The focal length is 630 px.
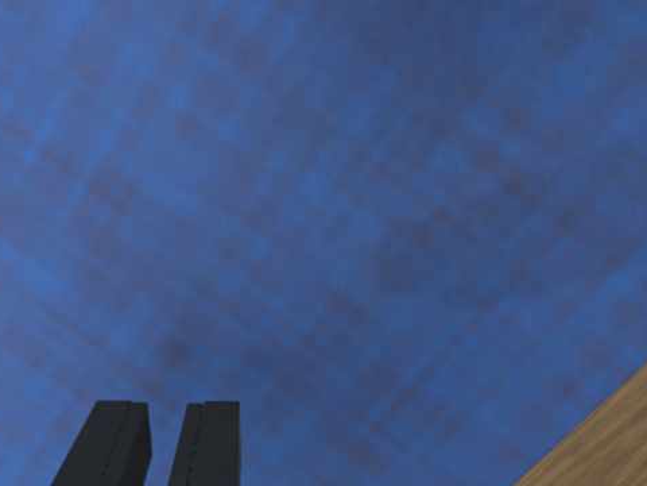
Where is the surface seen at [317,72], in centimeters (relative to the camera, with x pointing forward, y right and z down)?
(9.4, -0.1, -2.5)

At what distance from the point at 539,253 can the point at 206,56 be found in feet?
0.194

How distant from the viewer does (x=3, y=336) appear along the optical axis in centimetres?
11.3

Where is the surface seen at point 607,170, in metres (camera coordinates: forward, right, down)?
(0.094, 0.041, -0.010)

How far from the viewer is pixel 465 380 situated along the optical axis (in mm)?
106

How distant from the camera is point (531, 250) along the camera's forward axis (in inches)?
3.87

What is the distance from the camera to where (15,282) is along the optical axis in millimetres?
109

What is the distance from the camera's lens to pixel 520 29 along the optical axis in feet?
0.293

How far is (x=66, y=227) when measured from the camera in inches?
4.14

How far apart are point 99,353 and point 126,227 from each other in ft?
0.082

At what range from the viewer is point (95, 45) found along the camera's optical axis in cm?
9.6

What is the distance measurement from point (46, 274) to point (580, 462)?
124.4 centimetres

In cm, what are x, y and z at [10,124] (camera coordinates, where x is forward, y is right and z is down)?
(10.1, -5.2, -2.0)

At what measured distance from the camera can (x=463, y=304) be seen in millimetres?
102

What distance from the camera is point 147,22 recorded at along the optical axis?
0.094 meters
